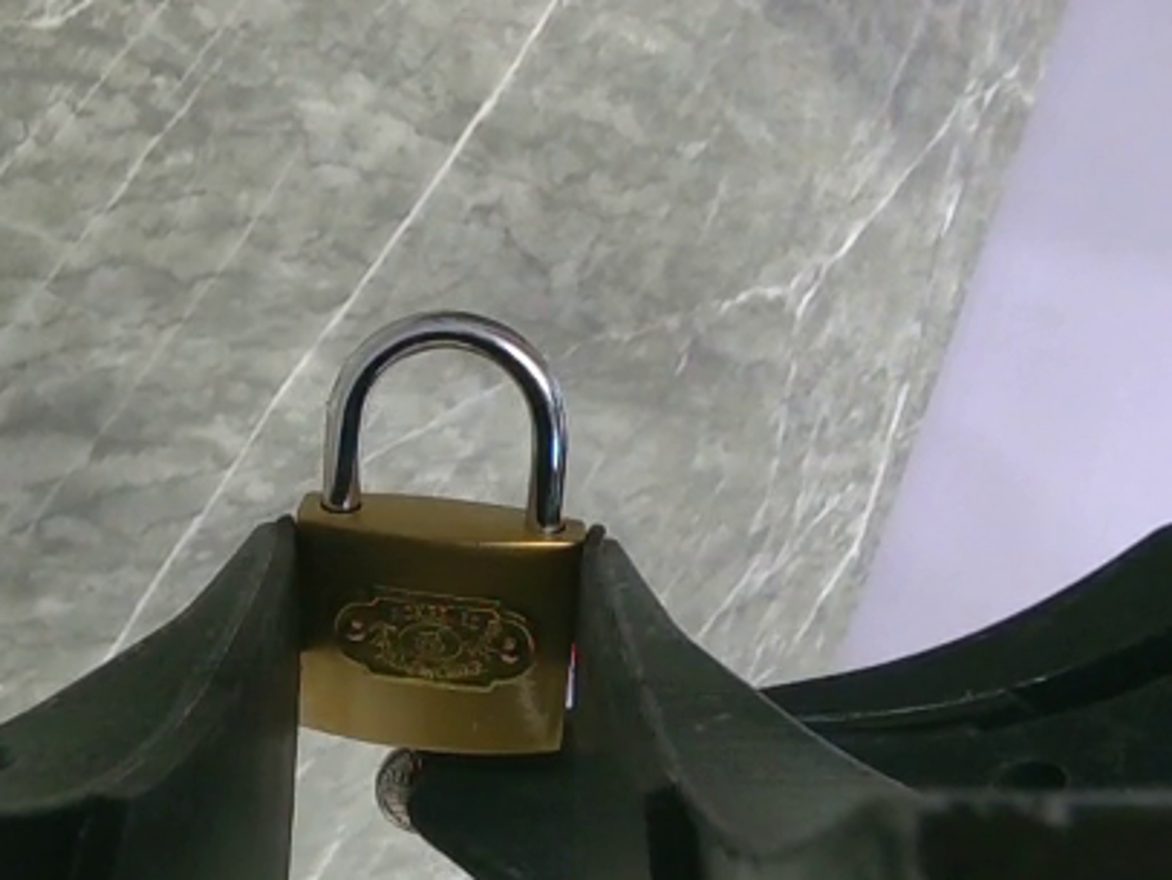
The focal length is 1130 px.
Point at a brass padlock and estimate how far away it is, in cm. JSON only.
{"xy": [440, 601], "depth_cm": 14.3}
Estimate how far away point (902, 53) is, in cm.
51.2
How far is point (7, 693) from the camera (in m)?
0.280
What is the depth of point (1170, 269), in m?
0.620
